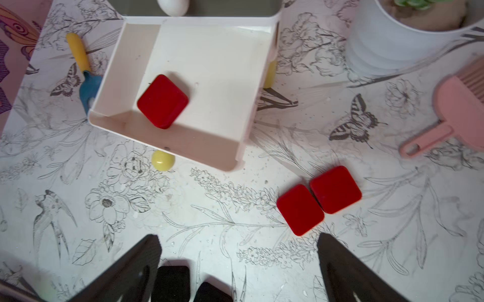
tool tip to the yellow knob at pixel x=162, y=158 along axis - 120 millimeters
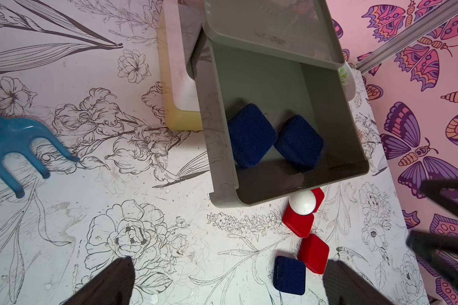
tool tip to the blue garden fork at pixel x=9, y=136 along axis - 184 millimeters
